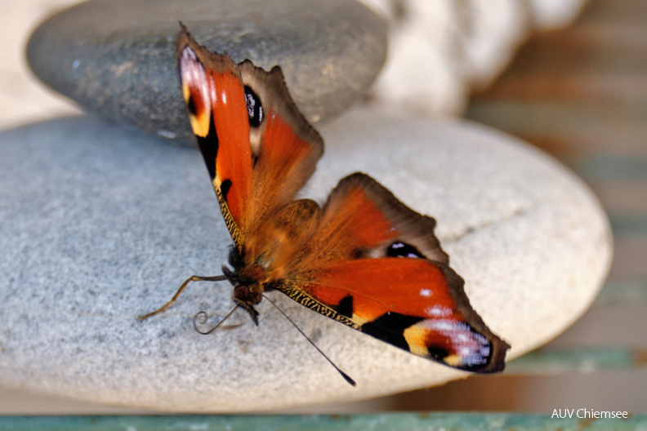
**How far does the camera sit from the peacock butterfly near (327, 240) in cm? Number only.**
10.7

